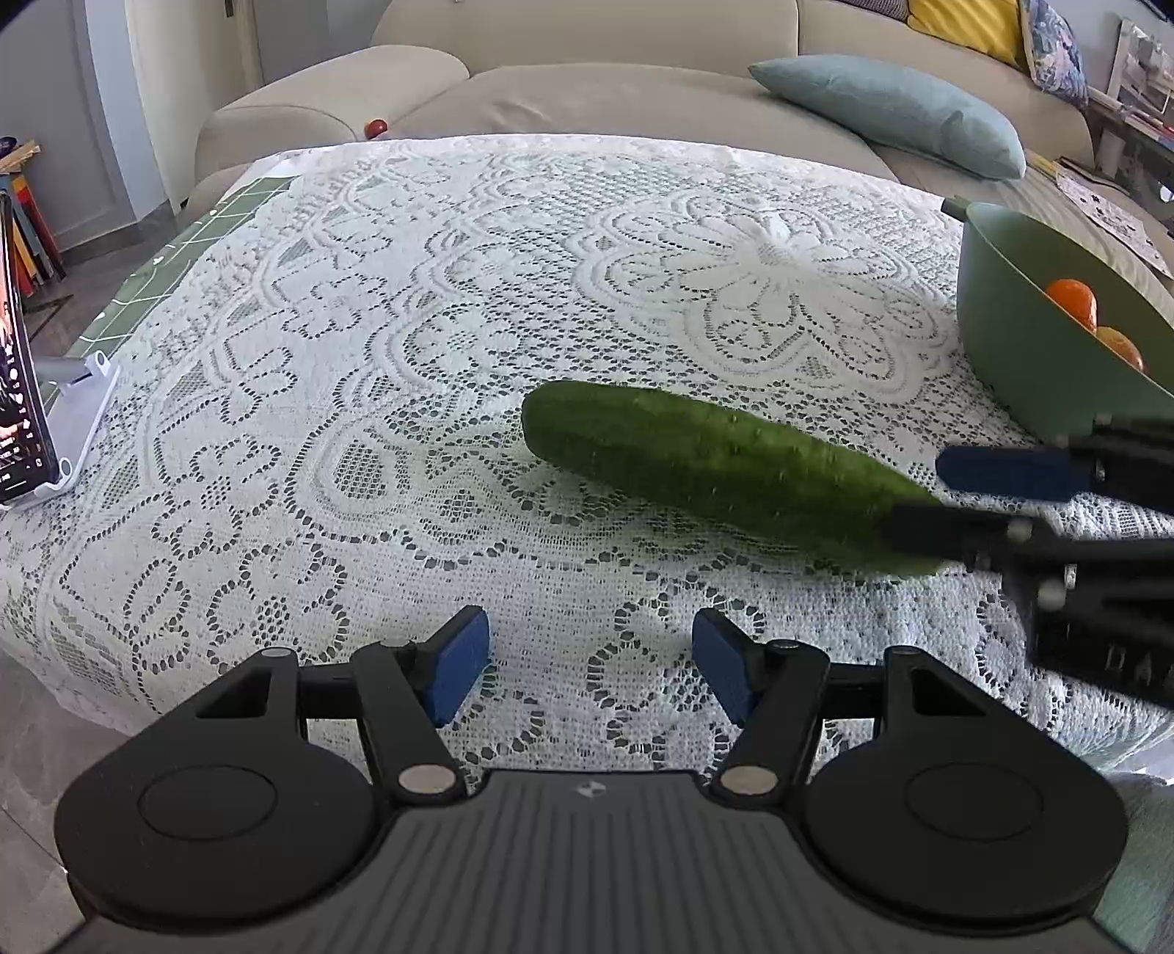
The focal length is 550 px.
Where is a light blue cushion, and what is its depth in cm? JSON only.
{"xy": [890, 104], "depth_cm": 56.2}
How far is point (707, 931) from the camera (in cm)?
3.6
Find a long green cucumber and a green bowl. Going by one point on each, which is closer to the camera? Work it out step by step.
Long green cucumber: pixel (764, 478), depth ~ 15.2 cm
Green bowl: pixel (1045, 369), depth ~ 18.8 cm
Comparison: 15.2 < 18.8
Closer: long green cucumber
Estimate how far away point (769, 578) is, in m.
0.18
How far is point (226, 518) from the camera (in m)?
0.19
